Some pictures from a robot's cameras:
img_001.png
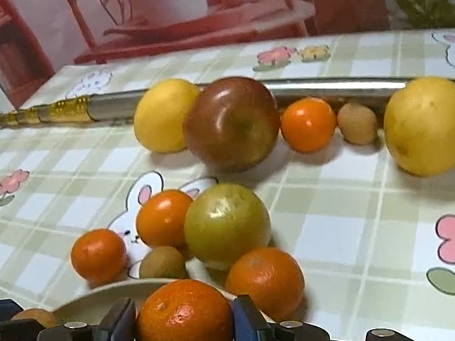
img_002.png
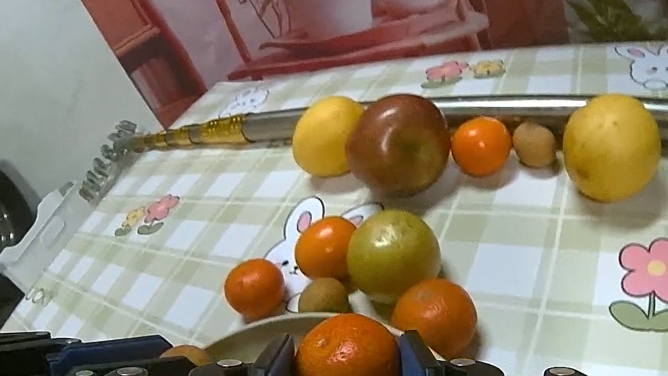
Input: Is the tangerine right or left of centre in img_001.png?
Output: Right
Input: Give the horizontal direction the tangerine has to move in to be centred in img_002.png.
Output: Left
